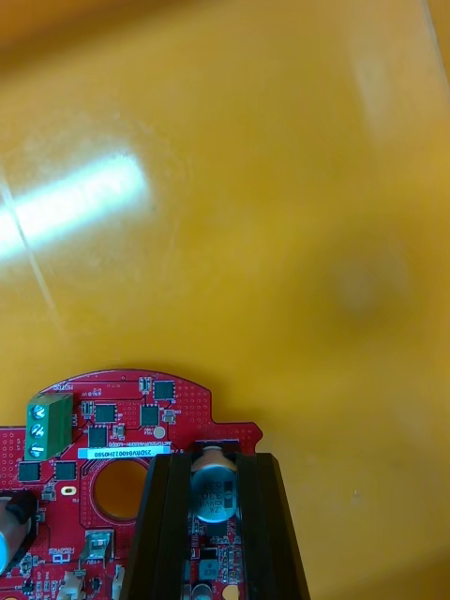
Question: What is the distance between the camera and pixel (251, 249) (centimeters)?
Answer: Approximately 12.9 centimeters

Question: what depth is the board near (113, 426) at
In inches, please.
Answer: Approximately 4.6 inches

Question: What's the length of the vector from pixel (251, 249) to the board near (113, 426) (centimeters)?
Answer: Approximately 7.4 centimeters

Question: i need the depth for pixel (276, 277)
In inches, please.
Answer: Approximately 5.1 inches

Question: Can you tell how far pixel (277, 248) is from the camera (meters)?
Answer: Approximately 0.129 meters

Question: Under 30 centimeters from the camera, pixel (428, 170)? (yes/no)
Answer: Yes

